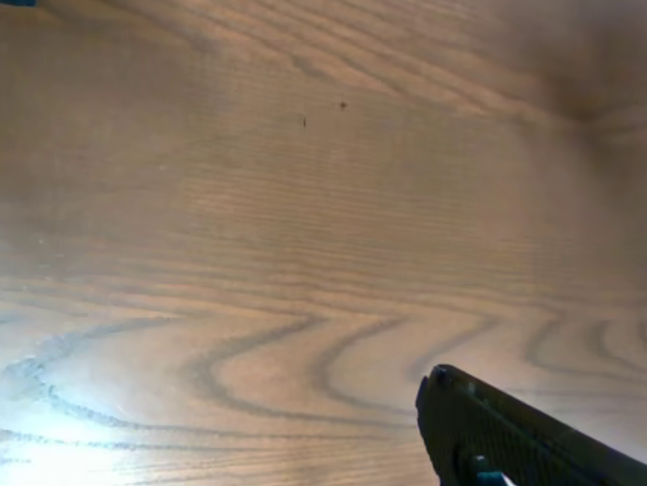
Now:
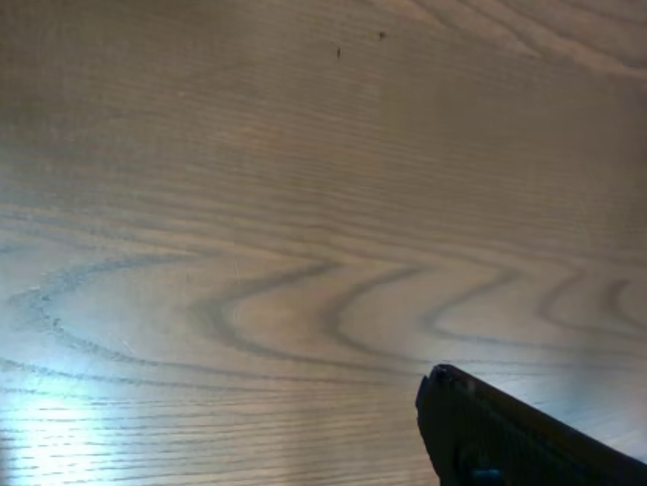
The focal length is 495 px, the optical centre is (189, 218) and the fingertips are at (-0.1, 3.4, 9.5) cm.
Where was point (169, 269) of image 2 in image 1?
[159, 331]
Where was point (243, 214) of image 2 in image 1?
[227, 276]
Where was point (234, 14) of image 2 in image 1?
[207, 95]
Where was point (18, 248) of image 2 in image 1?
[14, 318]
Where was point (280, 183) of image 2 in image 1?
[259, 244]
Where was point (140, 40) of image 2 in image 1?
[123, 122]
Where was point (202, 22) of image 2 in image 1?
[178, 103]
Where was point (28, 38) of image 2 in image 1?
[22, 126]
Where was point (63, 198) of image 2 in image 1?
[55, 268]
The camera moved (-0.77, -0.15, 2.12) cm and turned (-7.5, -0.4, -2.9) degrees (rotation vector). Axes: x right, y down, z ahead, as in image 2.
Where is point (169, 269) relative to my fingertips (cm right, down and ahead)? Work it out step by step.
Same point in image 1: (159, 331)
Lens distortion: small
With the camera's turn undone = (159, 331) rotated by (7.5, 0.4, 2.9) degrees = (159, 263)
Shift in x = 159 − 169 = -10 px
Pixels from centre = 159 − 189 = -30 px
Depth = (focal length × move right − pixels from centre × move ahead) / shift = (495 × (-0.77) − (-30) × 2.12) / (-10) = (-381.15 − (-63.6)) / (-10) = -317.55 / (-10) = 31.8 cm
Right of the camera = (x − centre x) × depth / focal length = (169 − 189) × 31.8 / 495 = -1.3 cm
Down from the camera = (y − centre y) × depth / focal length = (269 − 218) × 31.8 / 495 = 3.3 cm
Offset = (right, down, depth) − fingertips = (-1.3, 3.3, 31.8) − (-0.1, 3.4, 9.5) = (-1.2, -0.1, 22.3) cm
Between the fingers? no
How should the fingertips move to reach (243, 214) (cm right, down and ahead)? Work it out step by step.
Same point in image 1: (227, 276)
Lens distortion: small
With the camera's turn undone = (227, 276) rotated by (7.5, 0.4, 2.9) degrees = (229, 213)
Shift in x = 229 − 243 = -14 px
Pixels from centre = 229 − 189 = 40 px
Depth = (focal length × move right − pixels from centre × move ahead) / shift = (495 × (-0.77) − 40 × 2.12) / (-14) = (-381.15 − 84.8) / (-14) = -465.95 / (-14) = 33.3 cm
Right of the camera = (x − centre x) × depth / focal length = (243 − 189) × 33.3 / 495 = 3.6 cm
Down from the camera = (y − centre y) × depth / focal length = (214 − 218) × 33.3 / 495 = -0.3 cm
Offset = (right, down, depth) − fingertips = (3.6, -0.3, 33.3) − (-0.1, 3.4, 9.5) = (3.7, -3.7, 23.8) cm
Between the fingers? no
